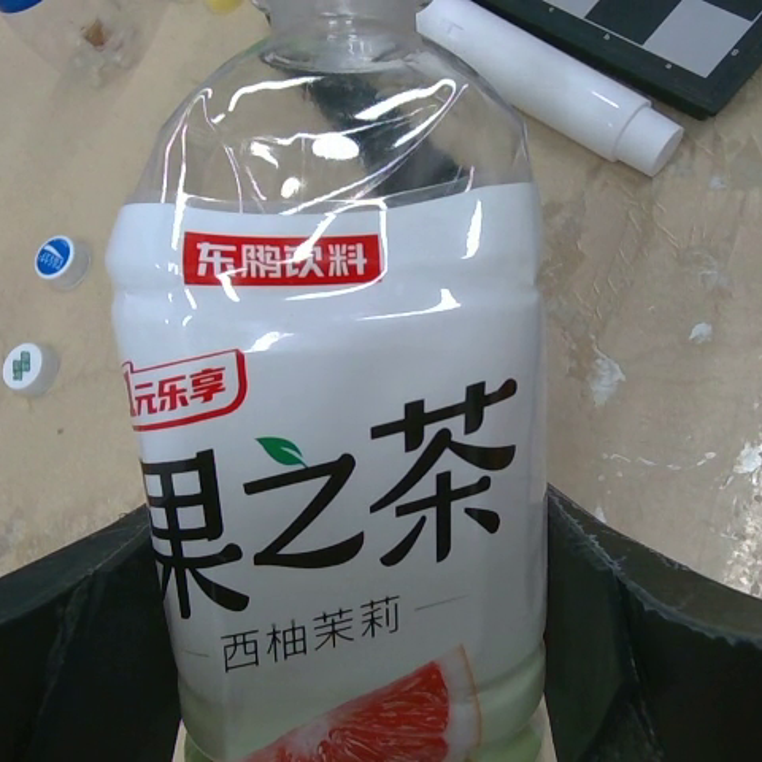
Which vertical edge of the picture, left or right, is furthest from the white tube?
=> left
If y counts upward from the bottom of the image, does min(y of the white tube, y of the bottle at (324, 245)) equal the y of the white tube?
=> no
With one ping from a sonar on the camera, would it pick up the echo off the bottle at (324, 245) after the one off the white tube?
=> no
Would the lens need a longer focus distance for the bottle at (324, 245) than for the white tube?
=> no
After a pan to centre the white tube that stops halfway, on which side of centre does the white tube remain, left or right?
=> right
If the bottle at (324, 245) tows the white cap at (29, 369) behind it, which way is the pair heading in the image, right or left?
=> right
